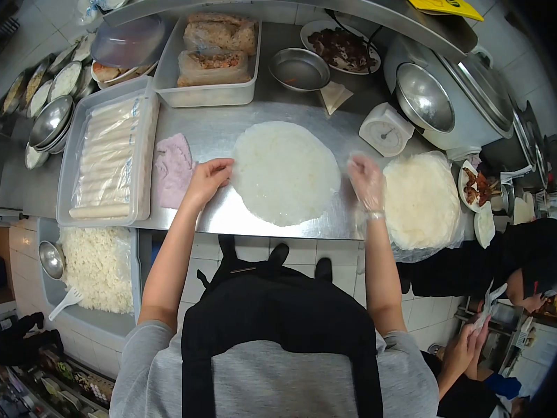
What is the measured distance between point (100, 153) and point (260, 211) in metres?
0.43

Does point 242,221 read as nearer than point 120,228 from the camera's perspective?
Yes

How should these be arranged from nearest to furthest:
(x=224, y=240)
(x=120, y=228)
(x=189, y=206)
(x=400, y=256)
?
(x=189, y=206) < (x=400, y=256) < (x=120, y=228) < (x=224, y=240)

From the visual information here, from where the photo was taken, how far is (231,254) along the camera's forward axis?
3.779ft

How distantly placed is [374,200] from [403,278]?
1203 mm

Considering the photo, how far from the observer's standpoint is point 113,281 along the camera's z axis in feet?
1.87

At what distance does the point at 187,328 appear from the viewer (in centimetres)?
19.4

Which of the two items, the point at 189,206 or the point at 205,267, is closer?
the point at 189,206

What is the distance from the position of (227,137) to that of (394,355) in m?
0.51

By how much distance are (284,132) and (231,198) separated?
198mm

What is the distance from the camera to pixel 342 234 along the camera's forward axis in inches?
18.35

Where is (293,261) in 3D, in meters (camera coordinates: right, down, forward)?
(0.091, 0.303, 1.228)

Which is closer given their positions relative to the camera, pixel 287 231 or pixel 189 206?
pixel 189 206

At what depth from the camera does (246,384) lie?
14.6 cm

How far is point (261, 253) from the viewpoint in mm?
1252

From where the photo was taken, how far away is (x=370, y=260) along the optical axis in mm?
382

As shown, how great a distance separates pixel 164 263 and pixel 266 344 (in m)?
0.22

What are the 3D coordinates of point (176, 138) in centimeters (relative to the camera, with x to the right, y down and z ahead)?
(-23.6, -17.0, 44.3)

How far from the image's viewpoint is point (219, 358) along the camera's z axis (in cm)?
16.7

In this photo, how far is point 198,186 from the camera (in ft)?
1.19

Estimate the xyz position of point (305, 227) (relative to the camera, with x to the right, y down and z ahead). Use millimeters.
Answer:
(58, 39, 460)

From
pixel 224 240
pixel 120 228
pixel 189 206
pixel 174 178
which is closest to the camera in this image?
pixel 189 206

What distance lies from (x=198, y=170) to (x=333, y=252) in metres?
1.08
